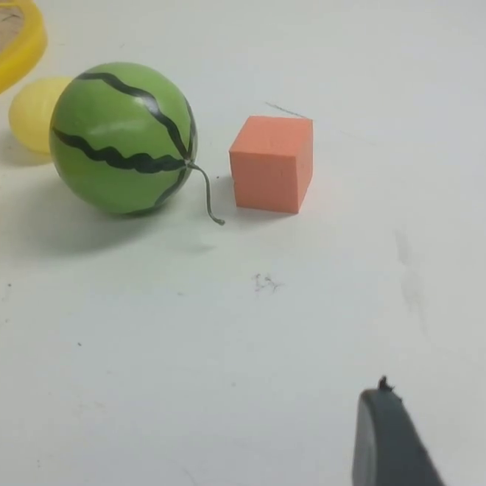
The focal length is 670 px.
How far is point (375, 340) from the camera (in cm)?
27.9
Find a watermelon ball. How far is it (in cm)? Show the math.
Pixel: (123, 127)
Endpoints: (118, 63), (128, 213)
Size in pixels = sqrt((128 - 118)^2 + (213 - 63)^2) = 150 px
Actual size: about 7.5 cm
Distance from the camera = focal length * actual size / size in pixels = 670 * 7.5 / 150 = 33.5 cm
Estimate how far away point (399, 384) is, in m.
0.261
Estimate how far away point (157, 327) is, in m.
0.303
